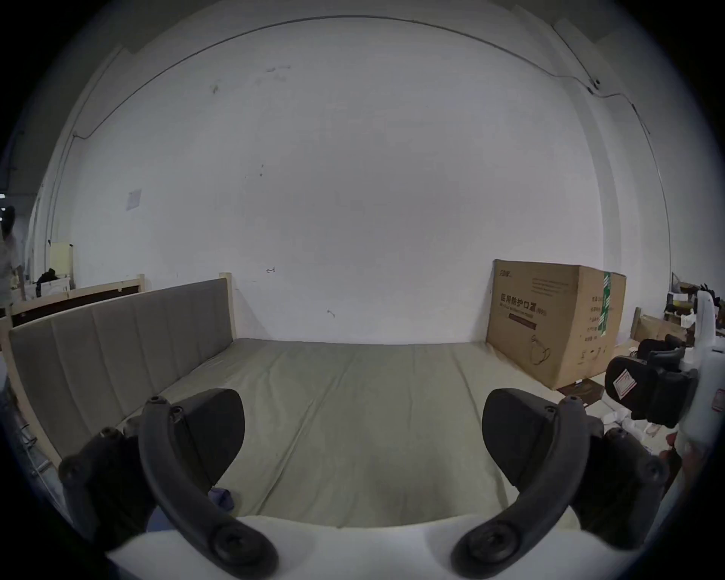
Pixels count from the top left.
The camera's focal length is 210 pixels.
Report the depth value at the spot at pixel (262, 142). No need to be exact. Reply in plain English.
Depth: 98 centimeters.
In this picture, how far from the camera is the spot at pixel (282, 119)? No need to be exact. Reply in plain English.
It's roughly 96 centimeters from the lens.
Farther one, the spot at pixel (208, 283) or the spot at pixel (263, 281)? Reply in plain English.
That would be the spot at pixel (263, 281).
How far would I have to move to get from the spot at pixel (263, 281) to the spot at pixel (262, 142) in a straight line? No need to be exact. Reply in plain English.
The distance is about 83 centimeters.
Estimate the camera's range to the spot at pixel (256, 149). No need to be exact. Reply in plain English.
About 99 centimeters.
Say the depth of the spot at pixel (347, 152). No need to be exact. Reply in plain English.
I'd say 101 centimeters.
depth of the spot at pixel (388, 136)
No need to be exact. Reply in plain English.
The depth is 99 centimeters.
